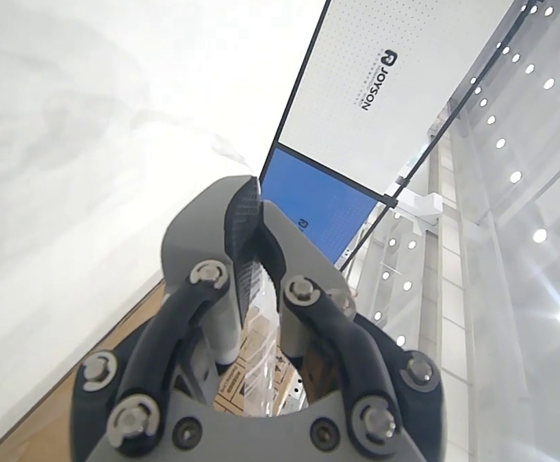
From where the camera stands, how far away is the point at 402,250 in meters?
7.136

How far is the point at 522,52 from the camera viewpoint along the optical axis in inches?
255.81

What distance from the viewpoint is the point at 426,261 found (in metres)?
6.862

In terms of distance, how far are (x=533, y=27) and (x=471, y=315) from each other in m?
5.863

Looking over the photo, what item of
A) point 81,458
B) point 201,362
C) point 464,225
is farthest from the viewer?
point 464,225

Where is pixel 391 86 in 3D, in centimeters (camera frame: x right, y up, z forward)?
(73.2, 94.4, 210.7)

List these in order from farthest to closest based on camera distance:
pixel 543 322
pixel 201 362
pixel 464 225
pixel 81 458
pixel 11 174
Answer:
1. pixel 464 225
2. pixel 543 322
3. pixel 11 174
4. pixel 201 362
5. pixel 81 458

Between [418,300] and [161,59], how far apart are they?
7.249 metres

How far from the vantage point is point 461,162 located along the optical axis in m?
7.208

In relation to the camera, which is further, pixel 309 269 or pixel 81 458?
pixel 309 269

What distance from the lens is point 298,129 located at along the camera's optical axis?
8.196 feet

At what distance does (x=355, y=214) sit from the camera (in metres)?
2.753

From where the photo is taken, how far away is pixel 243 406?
28.6cm

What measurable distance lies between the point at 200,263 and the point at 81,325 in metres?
0.198

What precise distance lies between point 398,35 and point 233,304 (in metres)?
2.313

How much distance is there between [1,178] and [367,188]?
2.618 m

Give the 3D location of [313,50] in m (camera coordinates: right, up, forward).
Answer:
(0.234, 1.224, 2.131)

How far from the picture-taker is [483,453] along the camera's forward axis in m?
5.304

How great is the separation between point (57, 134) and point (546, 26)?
8.932 meters

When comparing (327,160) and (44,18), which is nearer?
(44,18)

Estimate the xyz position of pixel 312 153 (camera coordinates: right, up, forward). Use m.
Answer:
(0.261, 0.614, 2.581)

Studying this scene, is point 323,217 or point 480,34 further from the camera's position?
point 323,217

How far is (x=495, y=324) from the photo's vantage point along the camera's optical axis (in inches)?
232.91
